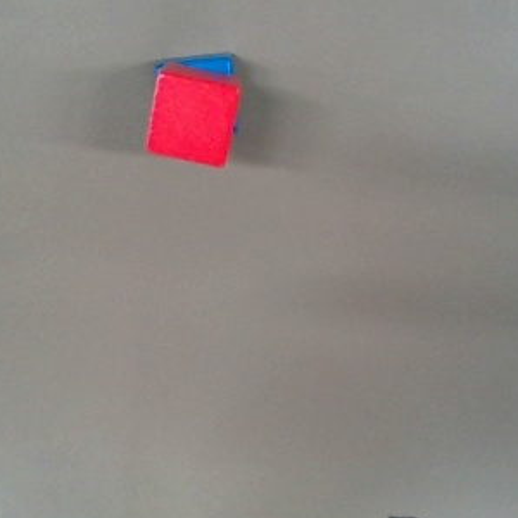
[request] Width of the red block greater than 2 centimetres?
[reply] Yep
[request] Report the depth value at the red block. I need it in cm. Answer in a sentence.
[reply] The red block has a depth from the camera of 39.4 centimetres.
